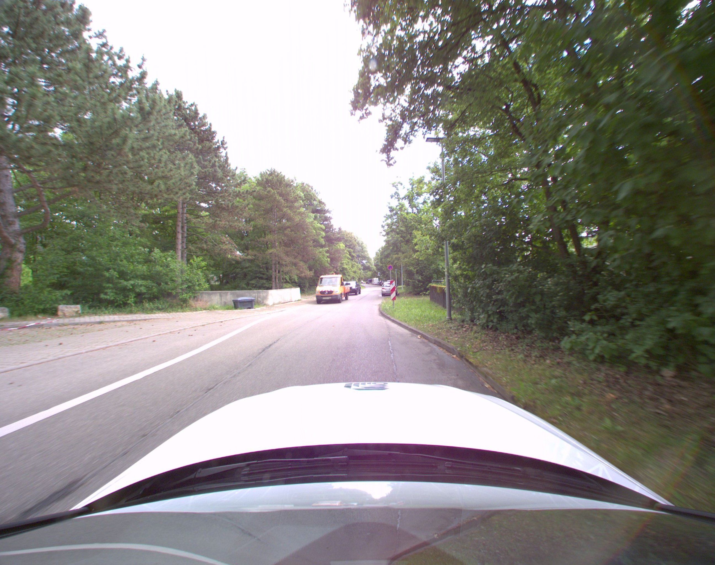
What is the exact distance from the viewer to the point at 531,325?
17.3ft

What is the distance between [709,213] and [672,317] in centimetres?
156

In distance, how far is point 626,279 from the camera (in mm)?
3999

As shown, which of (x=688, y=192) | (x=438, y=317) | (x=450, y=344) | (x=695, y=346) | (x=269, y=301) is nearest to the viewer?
(x=688, y=192)

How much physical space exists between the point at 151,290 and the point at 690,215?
1863cm

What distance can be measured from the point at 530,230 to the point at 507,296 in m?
2.68

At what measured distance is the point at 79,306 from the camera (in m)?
11.7

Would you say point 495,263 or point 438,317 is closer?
point 495,263

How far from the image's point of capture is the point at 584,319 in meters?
4.90

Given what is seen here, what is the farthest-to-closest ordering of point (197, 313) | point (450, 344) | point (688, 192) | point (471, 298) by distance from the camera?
point (197, 313) → point (471, 298) → point (450, 344) → point (688, 192)

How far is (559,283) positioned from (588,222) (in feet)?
7.19

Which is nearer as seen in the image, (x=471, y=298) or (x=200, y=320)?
(x=471, y=298)

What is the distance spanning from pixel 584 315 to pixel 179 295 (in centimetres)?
1792

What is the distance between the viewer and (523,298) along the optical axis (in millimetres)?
5564

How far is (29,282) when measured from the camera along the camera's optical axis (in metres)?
12.4

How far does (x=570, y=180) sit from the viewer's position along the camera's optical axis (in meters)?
2.49

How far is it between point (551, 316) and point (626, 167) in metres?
3.46

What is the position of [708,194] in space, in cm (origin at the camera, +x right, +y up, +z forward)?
(267, 66, 207)

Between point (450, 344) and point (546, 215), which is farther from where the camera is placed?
point (450, 344)

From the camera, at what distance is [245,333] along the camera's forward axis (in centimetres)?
868

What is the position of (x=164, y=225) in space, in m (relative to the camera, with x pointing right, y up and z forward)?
(-20.05, 5.55, 27.06)

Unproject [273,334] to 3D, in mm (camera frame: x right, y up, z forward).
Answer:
(-2793, -1652, 8375)

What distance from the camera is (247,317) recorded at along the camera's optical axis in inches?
516
